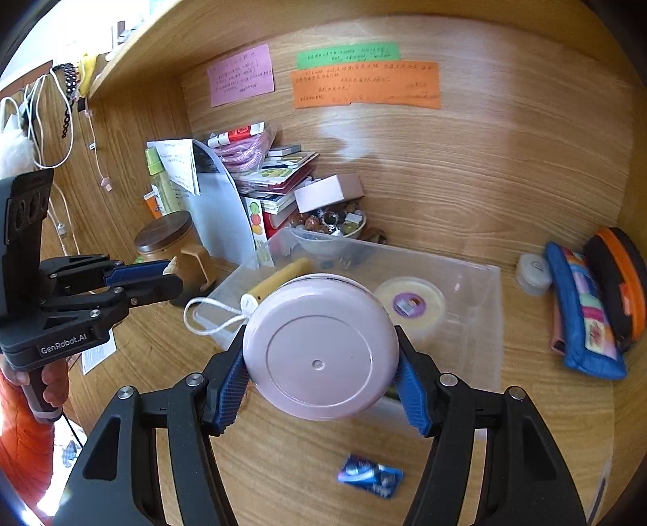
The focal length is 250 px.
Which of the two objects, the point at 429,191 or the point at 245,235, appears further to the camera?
the point at 245,235

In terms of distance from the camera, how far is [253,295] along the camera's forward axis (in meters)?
0.243

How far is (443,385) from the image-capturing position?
0.070 meters

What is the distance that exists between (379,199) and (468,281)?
188mm

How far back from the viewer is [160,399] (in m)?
0.064

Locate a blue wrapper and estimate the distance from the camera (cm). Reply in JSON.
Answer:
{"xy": [370, 476], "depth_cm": 14.1}

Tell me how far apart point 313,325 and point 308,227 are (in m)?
0.258

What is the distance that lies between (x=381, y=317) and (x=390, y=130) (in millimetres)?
293

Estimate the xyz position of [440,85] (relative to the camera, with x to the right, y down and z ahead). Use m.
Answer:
(0.146, -0.223, 0.216)

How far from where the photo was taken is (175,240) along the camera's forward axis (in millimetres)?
265

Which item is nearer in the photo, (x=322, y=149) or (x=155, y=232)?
(x=155, y=232)

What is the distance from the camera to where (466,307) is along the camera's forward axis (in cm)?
24.3

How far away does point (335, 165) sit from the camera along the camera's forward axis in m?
0.356

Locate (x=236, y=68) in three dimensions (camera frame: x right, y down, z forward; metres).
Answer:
(-0.138, -0.335, 0.299)

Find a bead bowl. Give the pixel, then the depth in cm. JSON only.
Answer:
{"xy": [332, 220], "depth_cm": 33.3}

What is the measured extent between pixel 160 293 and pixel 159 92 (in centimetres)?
44.3

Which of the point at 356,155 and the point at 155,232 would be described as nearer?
the point at 155,232

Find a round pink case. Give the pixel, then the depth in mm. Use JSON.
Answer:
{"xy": [321, 344], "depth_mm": 88}

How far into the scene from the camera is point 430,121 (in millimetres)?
254

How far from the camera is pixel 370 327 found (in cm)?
8.6
